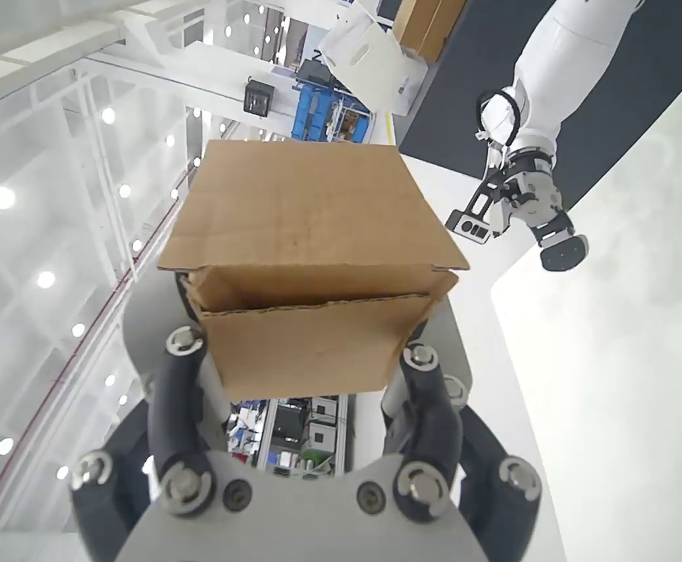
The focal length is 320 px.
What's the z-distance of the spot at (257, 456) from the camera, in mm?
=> 2755 mm.
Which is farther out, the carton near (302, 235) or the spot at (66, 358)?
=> The spot at (66, 358).
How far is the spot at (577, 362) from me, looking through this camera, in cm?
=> 58.2 cm.
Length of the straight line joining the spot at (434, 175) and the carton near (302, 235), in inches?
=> 123.3 in.
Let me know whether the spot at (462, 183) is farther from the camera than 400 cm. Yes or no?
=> No.
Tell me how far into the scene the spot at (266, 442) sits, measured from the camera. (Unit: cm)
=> 280.3 cm.
